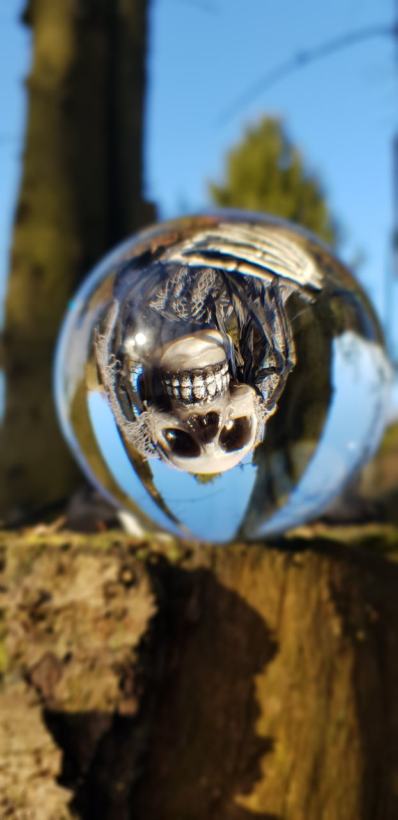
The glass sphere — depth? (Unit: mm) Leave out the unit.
192
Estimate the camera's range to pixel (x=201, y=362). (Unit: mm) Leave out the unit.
191
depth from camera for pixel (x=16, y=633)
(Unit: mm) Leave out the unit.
246
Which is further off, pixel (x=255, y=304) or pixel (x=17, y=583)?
pixel (x=17, y=583)
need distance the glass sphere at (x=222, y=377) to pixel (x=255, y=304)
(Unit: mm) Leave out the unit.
18
